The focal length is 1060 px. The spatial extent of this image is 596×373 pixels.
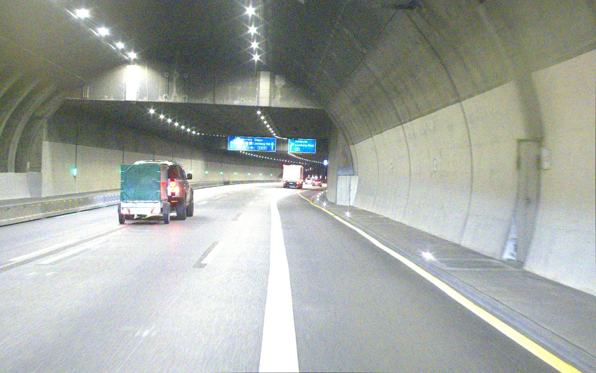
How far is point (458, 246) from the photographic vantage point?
76.4 feet

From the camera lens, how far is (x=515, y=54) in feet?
52.9

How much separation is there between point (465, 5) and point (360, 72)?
17.9 metres

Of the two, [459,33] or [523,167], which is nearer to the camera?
[523,167]

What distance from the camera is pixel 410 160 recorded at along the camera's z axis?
3445 centimetres

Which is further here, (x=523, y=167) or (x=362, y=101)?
(x=362, y=101)

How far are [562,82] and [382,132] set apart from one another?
26.1 m

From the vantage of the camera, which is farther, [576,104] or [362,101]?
[362,101]

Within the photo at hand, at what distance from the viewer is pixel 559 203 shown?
51.6ft

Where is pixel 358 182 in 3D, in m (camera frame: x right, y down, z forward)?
(3.08, -0.03, 52.75)

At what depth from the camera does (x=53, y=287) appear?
46.8ft

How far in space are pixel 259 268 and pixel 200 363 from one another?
9162 millimetres

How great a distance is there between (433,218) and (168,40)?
26.6 meters

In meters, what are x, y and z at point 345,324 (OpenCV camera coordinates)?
(0.51, 1.48, 11.14)

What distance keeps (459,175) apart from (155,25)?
25009 mm

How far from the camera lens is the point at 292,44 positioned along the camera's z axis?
43226 millimetres

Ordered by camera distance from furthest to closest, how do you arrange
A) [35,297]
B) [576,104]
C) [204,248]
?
[204,248] → [576,104] → [35,297]

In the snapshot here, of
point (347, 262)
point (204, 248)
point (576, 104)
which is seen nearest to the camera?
point (576, 104)

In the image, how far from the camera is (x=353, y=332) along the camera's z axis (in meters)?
10.6

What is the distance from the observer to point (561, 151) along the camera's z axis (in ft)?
51.2

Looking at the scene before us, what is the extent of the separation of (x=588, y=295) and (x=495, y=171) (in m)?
7.42

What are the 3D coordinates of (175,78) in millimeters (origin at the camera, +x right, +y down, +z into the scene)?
(-6344, -5423, 55841)

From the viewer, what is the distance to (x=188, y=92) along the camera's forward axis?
55.9 metres
